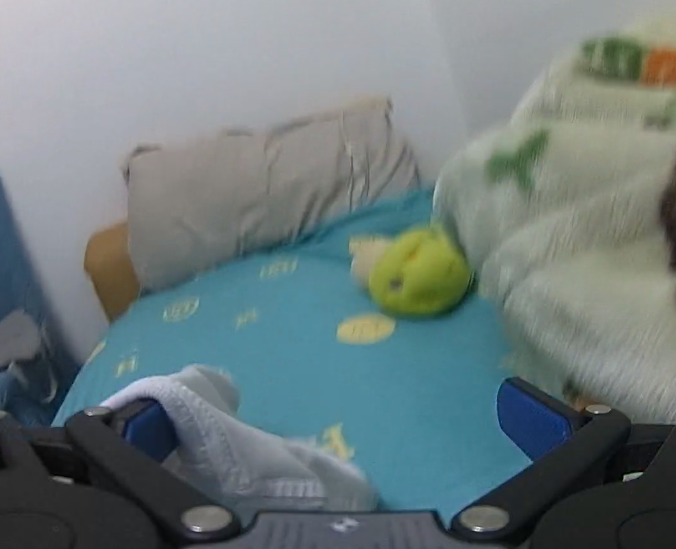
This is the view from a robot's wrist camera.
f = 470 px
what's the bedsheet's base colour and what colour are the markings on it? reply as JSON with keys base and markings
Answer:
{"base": "teal blue", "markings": "yellow"}
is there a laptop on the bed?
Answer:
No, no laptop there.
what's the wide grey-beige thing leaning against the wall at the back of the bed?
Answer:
It's a pillow.
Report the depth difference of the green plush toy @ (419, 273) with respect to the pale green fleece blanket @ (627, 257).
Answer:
15 inches
